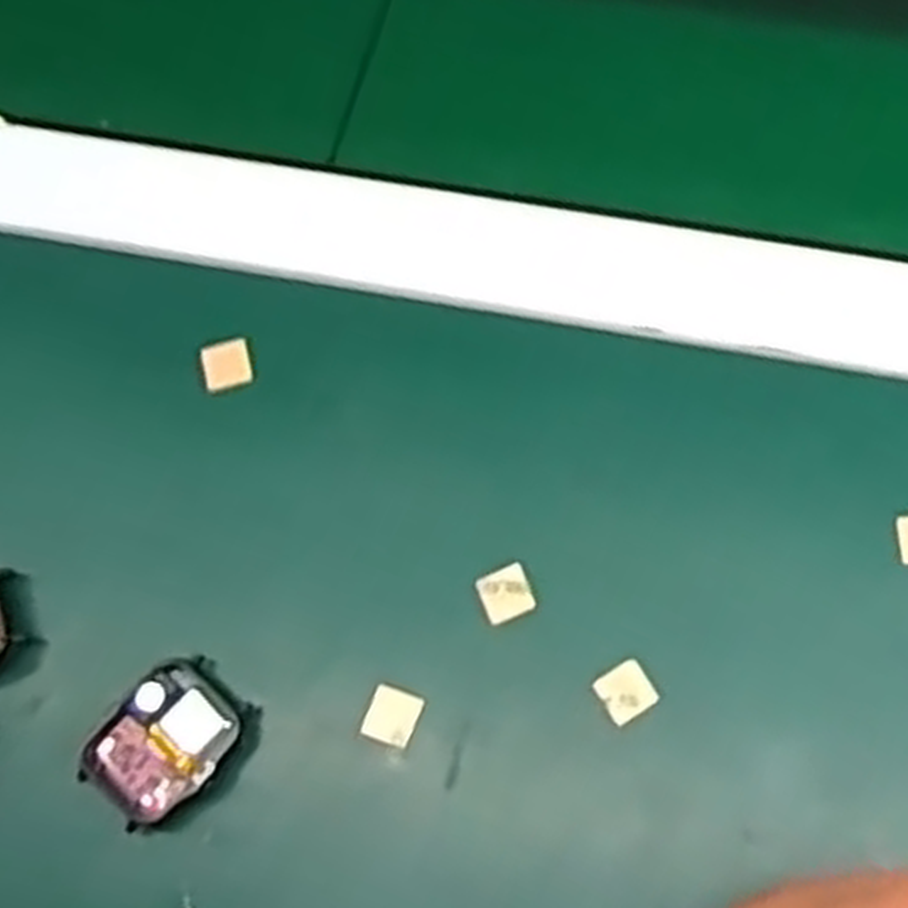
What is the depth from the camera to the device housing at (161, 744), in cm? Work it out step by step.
Edges: (78, 779), (204, 661)
True span across the view: about 5.3 cm
Span in pixels = sqrt((204 - 78)^2 + (779 - 661)^2) = 173 px
Focal length: about 1280 px
Distance from the camera = focal length * true span / span in pixels = 1280 * 5.3 / 173 = 39.2 cm
